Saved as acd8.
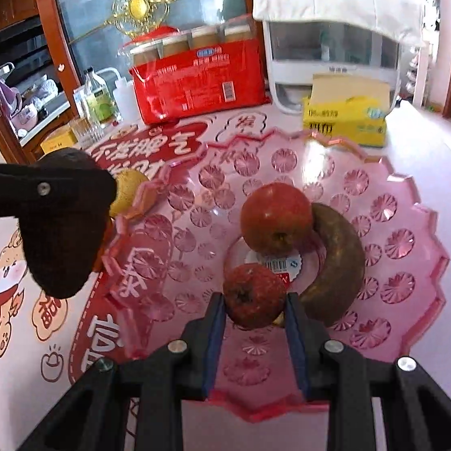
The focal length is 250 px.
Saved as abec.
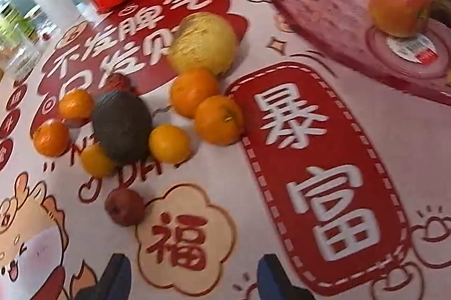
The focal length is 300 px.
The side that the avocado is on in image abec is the left.
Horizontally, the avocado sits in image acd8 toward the left.
